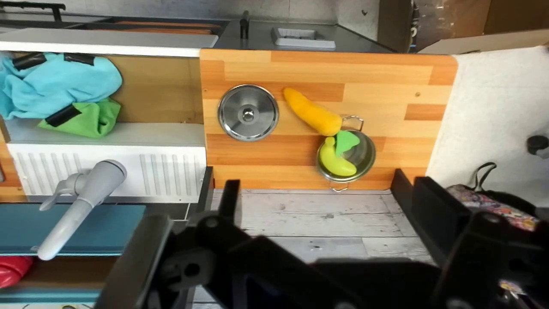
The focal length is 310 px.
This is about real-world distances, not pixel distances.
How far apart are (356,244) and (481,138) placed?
99.0 cm

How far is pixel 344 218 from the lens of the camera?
0.53 metres

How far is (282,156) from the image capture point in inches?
21.57

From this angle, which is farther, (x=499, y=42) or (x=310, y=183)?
(x=499, y=42)

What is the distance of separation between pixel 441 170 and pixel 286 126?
39.22 inches

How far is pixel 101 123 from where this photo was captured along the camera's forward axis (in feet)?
1.78

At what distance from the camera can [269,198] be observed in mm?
561

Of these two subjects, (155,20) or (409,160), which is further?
(155,20)

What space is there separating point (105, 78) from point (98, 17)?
19.89 inches

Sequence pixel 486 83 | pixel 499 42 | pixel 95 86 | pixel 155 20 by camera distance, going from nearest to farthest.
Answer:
pixel 95 86 → pixel 499 42 → pixel 155 20 → pixel 486 83

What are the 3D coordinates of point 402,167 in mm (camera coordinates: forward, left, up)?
(563, -228, -21)

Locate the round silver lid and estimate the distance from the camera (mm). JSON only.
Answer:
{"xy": [257, 101], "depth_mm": 489}

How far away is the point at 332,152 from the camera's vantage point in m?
0.50

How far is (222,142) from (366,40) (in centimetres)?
38.6

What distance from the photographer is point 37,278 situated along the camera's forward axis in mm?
465

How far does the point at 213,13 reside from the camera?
947mm

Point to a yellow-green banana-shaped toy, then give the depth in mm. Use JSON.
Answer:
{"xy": [336, 162], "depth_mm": 508}

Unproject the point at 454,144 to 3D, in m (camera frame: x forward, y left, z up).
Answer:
(1.206, -0.688, 0.043)

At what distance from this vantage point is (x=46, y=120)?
0.50 m

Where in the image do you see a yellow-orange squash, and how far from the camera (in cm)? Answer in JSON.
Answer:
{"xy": [312, 113], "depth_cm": 46.6}

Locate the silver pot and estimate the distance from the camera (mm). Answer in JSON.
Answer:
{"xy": [365, 151], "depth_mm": 519}
